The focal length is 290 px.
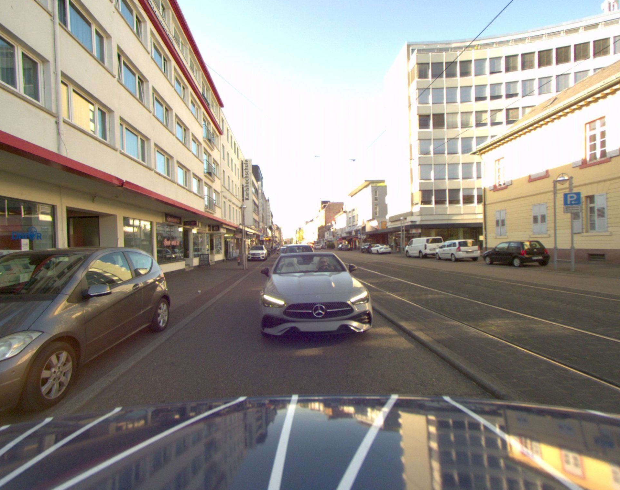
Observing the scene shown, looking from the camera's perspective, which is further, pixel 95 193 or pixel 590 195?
pixel 590 195

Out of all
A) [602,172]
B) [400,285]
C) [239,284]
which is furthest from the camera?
[602,172]

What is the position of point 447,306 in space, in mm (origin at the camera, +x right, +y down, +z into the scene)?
(3290, 1493, 7282)

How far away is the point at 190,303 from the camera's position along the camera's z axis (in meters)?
8.57

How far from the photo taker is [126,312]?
4.10 metres

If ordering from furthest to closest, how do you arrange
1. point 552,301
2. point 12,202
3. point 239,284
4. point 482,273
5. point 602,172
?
point 602,172, point 482,273, point 239,284, point 552,301, point 12,202

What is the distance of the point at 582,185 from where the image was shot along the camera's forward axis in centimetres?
1723

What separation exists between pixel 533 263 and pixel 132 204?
1961cm

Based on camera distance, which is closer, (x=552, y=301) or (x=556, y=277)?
(x=552, y=301)

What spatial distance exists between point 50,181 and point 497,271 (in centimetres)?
1853

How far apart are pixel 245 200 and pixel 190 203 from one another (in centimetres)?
2456

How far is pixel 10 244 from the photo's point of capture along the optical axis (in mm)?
6596

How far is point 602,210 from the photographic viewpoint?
53.5ft

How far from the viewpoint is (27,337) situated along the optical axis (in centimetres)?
263

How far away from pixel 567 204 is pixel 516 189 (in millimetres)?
8886

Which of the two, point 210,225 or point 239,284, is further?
point 210,225

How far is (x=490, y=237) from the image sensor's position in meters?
24.9

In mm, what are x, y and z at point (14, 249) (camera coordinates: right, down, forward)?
(-7097, 98, 6691)

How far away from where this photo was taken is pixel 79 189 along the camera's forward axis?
7926mm

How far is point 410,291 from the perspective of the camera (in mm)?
9465

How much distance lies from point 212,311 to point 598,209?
20.3m

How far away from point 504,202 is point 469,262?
565 cm

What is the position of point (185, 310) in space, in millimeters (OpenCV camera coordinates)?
(-3322, 1743, 7614)
